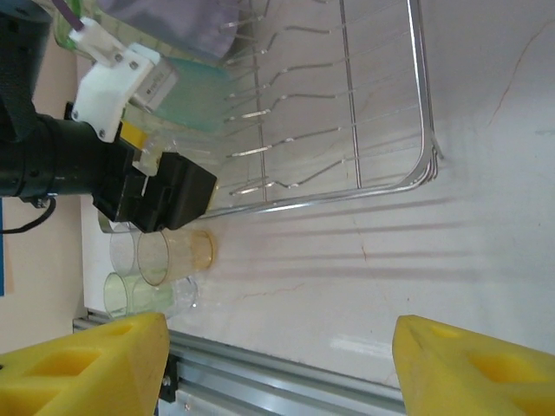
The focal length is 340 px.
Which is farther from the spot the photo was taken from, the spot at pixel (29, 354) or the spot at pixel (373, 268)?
The spot at pixel (373, 268).

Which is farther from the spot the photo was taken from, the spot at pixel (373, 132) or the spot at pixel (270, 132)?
The spot at pixel (270, 132).

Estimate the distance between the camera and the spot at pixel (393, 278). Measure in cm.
About 29.9 centimetres.

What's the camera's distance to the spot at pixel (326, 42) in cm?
About 34.1 centimetres.

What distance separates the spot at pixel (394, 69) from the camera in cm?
About 29.7 centimetres.

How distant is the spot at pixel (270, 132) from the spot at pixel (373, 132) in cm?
About 12.4 centimetres.

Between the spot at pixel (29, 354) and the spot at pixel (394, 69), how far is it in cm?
About 31.4 centimetres.

